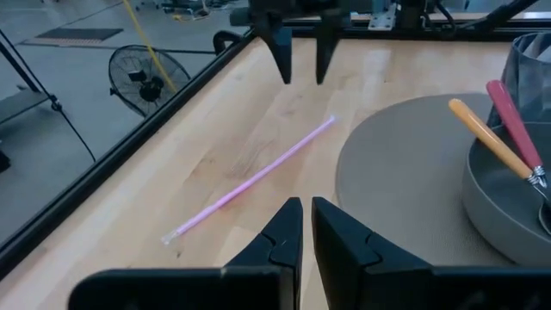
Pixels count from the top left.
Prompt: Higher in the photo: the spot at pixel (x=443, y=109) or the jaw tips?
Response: In the photo, the spot at pixel (x=443, y=109) appears higher than the jaw tips.

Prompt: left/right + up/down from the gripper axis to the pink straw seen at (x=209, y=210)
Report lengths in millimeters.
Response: Move 90 mm to the left and 113 mm down.

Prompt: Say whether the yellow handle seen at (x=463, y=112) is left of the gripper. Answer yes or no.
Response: no

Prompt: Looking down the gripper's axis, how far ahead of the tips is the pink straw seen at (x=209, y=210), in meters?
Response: Estimated 0.188 m.

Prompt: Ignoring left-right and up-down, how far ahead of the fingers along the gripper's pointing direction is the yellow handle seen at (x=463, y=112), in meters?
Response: Around 0.177 m forward.

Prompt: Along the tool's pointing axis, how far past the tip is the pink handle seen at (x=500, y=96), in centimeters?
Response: Looks like 19.1 cm.

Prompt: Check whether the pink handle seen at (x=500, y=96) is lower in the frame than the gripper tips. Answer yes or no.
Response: No.

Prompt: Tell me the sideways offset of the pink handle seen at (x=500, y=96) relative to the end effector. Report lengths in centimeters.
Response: Approximately 21.6 cm to the right.

